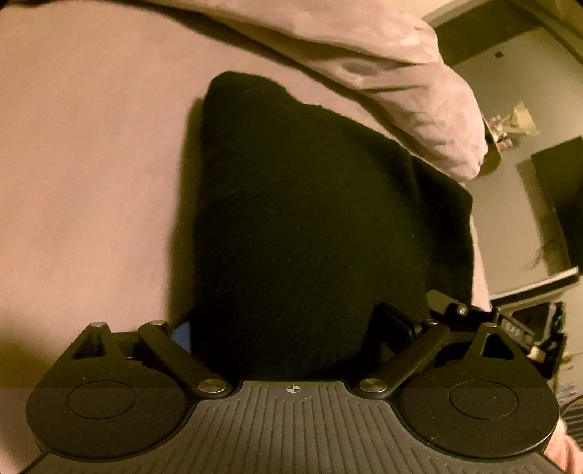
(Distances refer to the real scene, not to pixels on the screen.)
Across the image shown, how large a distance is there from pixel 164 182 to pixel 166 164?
0.51 inches

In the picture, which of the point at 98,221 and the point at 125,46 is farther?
the point at 125,46

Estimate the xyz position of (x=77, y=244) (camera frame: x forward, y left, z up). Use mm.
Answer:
(107, 108, -1)

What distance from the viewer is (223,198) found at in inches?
5.43

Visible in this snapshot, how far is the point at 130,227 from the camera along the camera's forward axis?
13.0 cm

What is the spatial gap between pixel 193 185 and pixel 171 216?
2.7cm

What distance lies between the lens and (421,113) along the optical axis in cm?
35.9

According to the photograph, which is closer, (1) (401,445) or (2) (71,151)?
(1) (401,445)

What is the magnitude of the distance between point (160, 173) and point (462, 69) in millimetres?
3141

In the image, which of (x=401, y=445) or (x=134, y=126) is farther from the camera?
(x=134, y=126)

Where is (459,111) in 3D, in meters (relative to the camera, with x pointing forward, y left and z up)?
(0.390, -0.310, 0.240)

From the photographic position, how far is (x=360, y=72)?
303 millimetres

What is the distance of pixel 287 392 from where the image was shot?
61 mm

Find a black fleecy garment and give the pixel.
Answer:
(310, 204)

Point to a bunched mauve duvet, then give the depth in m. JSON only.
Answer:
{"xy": [382, 61], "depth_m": 0.297}

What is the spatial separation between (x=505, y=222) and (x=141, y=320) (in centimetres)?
222.4

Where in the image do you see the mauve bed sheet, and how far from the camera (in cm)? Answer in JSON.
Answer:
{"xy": [91, 182], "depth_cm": 11.9}

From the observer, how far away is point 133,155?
0.139 m

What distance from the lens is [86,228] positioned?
113mm

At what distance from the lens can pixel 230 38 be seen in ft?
0.729
